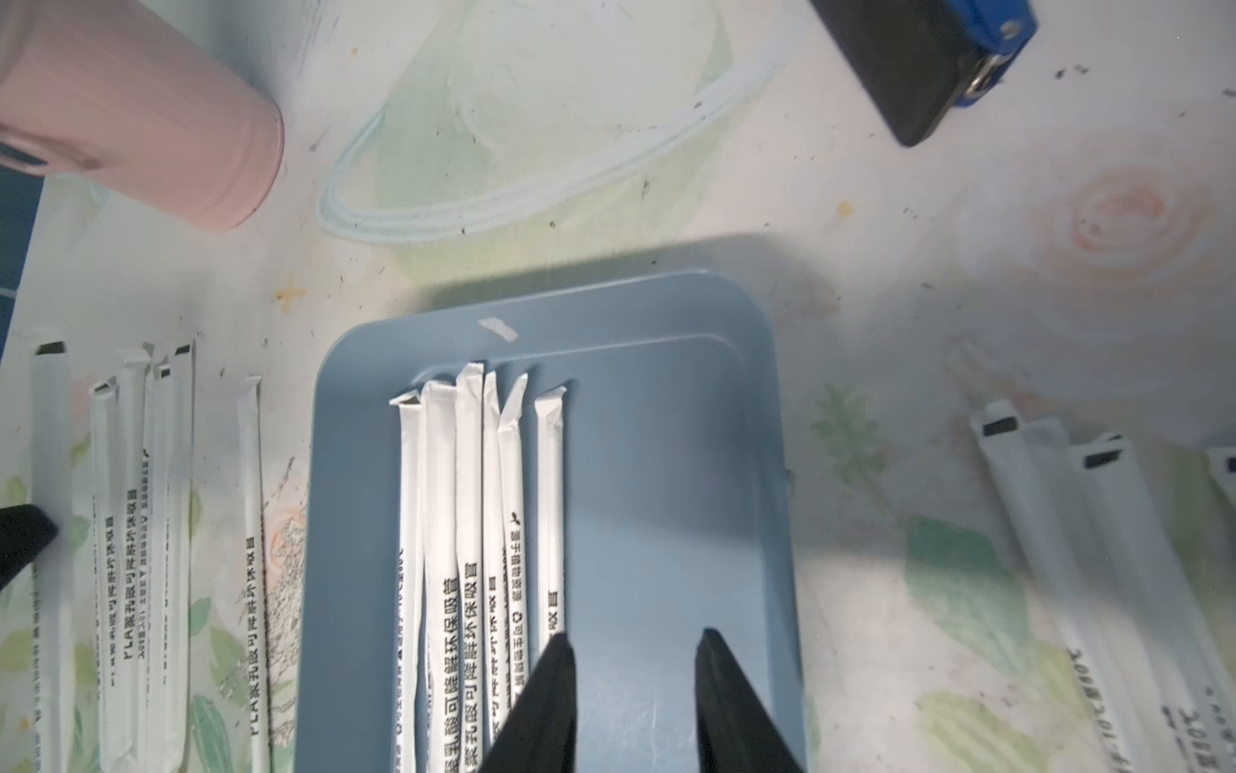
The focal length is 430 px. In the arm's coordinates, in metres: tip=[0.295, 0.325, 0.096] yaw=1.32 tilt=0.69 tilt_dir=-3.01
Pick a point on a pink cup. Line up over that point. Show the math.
Pink cup: at (122, 105)
Where the gripper would land: (685, 571)
Offset right in the picture ≈ -0.255 m
Offset up in the picture ≈ 0.196 m
Picture right, in the arm's axes = (cos(yaw), sin(yaw)) = (cos(1.32), sin(1.32)) = (0.248, 0.969)
Picture up, in the arm's axes = (-sin(yaw), cos(yaw)) = (-0.969, 0.248)
Move = offset right * picture right + offset up * picture up = -0.255 * (0.248, 0.969) + 0.196 * (-0.969, 0.248) = (-0.253, -0.198) m
Target = tip + move = (0.295, 0.325) + (-0.253, -0.198) = (0.042, 0.127) m
Length of the move = sqrt((-0.253)^2 + (-0.198)^2) = 0.321 m
Lined up to begin with (within 0.02 m)? 0.321 >= 0.02, so no
